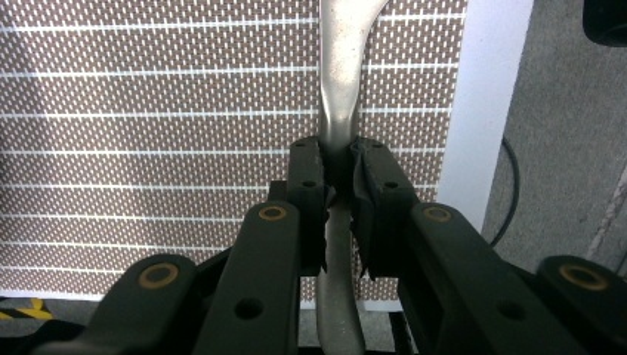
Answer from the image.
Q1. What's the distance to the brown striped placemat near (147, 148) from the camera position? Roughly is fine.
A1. 115 millimetres, roughly.

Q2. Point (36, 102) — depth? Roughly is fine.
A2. It's roughly 108 millimetres from the lens.

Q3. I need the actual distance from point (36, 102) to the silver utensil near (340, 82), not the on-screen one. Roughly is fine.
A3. Roughly 103 millimetres in a straight line.

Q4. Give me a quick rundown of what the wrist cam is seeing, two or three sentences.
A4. A black two-finger gripper is closed around a long silver metal utensil, seen from above. Beneath it is a brown and white woven mat with white stripes and a plain pale border on the right. The mat sits on a grey surface, with a dark cable to the right and a bit of yellow and black striped marking at the lower left.

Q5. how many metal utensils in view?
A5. Just one

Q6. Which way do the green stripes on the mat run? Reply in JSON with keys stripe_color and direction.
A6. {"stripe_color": "white, not green", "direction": "roughly horizontal across the image"}

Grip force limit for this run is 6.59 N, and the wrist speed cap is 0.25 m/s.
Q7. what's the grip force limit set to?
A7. 6.59 N

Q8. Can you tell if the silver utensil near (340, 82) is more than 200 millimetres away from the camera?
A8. No.

